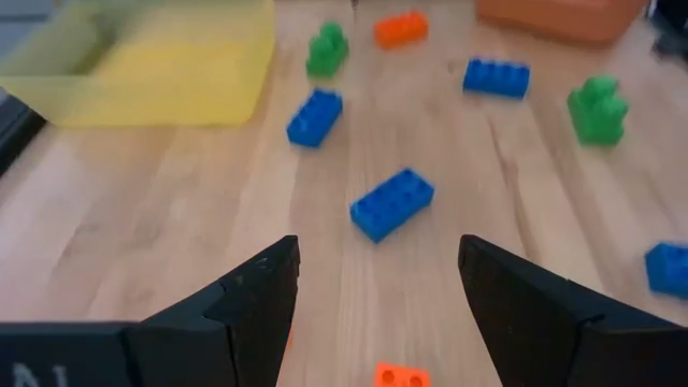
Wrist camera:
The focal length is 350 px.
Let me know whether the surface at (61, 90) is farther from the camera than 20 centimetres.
Yes.

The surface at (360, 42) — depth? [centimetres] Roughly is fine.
45 centimetres.

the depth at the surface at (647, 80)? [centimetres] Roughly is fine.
37 centimetres.

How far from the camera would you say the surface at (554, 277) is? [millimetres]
76 millimetres.

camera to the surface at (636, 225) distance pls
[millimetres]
272 millimetres.

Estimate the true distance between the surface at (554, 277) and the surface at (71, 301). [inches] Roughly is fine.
13 inches.

